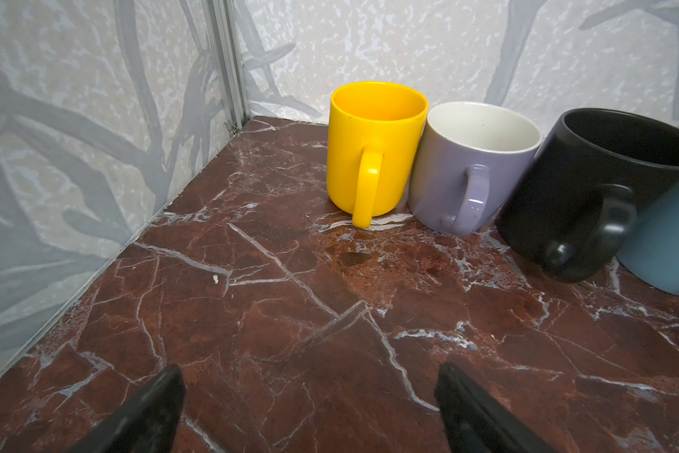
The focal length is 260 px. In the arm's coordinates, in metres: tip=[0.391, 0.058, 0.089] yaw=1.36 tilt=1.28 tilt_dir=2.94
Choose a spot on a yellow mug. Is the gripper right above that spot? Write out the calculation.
Yellow mug: pixel (374, 148)
Where the gripper would land: (310, 434)
Error right in the image ≈ 0.051 m
Error up in the image ≈ 0.149 m
Image right, in the arm's axes = (cos(yaw), sin(yaw)) = (cos(1.36), sin(1.36)) = (0.209, 0.978)
Image up, in the arm's axes = (-sin(yaw), cos(yaw)) = (-0.978, 0.209)
Move = error right × image right + error up × image up = 0.051 × (0.209, 0.978) + 0.149 × (-0.978, 0.209) = (-0.135, 0.081) m
New position = tip + move = (0.391, 0.058) + (-0.135, 0.081) = (0.256, 0.139) m
Length of the move = √((-0.135)² + 0.081²) = 0.157 m
Lined up (within 0.02 m)? 0.157 ≥ 0.02, so no
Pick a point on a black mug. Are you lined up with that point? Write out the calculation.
Black mug: pixel (590, 188)
Where the gripper would land: (310, 434)
Error right in the image ≈ 0.192 m
Error up in the image ≈ 0.111 m
Image right, in the arm's axes = (cos(yaw), sin(yaw)) = (cos(1.36), sin(1.36)) = (0.209, 0.978)
Image up, in the arm's axes = (-sin(yaw), cos(yaw)) = (-0.978, 0.209)
Move = error right × image right + error up × image up = 0.192 × (0.209, 0.978) + 0.111 × (-0.978, 0.209) = (-0.068, 0.211) m
New position = tip + move = (0.391, 0.058) + (-0.068, 0.211) = (0.323, 0.269) m
Length of the move = √((-0.068)² + 0.211²) = 0.222 m
Lined up (within 0.02 m)? 0.222 ≥ 0.02, so no
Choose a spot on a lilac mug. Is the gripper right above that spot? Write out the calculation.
Lilac mug: pixel (470, 168)
Where the gripper would land: (310, 434)
Error right in the image ≈ 0.122 m
Error up in the image ≈ 0.134 m
Image right, in the arm's axes = (cos(yaw), sin(yaw)) = (cos(1.36), sin(1.36)) = (0.209, 0.978)
Image up, in the arm's axes = (-sin(yaw), cos(yaw)) = (-0.978, 0.209)
Move = error right × image right + error up × image up = 0.122 × (0.209, 0.978) + 0.134 × (-0.978, 0.209) = (-0.106, 0.147) m
New position = tip + move = (0.391, 0.058) + (-0.106, 0.147) = (0.285, 0.205) m
Length of the move = √((-0.106)² + 0.147²) = 0.181 m
Lined up (within 0.02 m)? 0.181 ≥ 0.02, so no
